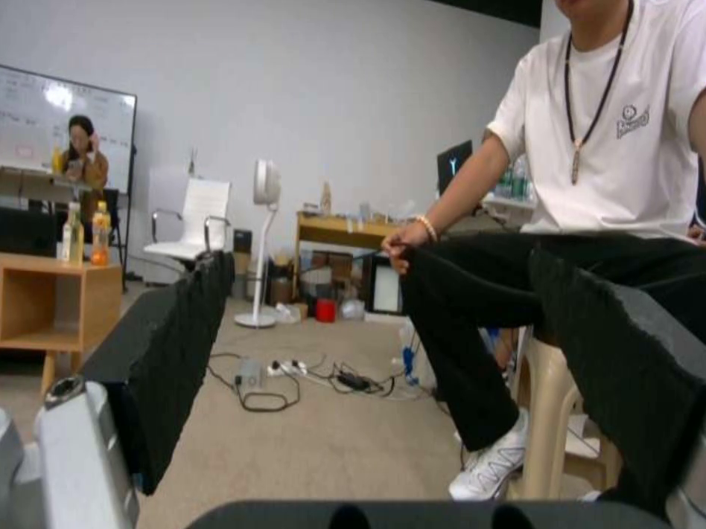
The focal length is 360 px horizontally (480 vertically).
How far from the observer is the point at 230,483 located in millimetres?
1059

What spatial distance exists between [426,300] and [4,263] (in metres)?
1.561

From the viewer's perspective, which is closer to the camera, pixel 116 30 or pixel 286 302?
pixel 286 302

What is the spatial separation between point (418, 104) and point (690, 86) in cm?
447.0

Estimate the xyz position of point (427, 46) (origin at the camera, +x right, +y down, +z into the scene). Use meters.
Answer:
(1.029, -2.259, 4.974)

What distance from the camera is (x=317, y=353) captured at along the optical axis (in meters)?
2.406

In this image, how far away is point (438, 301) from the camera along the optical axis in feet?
2.834

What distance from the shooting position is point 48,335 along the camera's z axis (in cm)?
149.1

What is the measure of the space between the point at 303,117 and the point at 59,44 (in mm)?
2821

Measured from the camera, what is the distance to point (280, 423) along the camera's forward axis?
1.450 meters

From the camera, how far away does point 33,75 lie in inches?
156.50

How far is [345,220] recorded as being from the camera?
3.816 metres

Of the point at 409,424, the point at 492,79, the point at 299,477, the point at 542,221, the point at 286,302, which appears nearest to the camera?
the point at 542,221

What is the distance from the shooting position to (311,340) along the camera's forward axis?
271.3cm

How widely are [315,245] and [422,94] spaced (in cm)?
218.1

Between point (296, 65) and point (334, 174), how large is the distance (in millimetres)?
1157

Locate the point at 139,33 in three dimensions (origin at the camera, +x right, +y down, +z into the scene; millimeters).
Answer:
(-2547, -2074, 4328)

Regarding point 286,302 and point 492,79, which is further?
point 492,79

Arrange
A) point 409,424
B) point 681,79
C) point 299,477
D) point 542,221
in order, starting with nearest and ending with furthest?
point 681,79 < point 542,221 < point 299,477 < point 409,424

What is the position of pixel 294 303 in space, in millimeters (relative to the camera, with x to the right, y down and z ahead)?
(-551, 280, 3477)

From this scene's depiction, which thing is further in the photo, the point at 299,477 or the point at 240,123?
the point at 240,123

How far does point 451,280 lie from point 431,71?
4.683 m

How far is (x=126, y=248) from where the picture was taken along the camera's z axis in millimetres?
4123
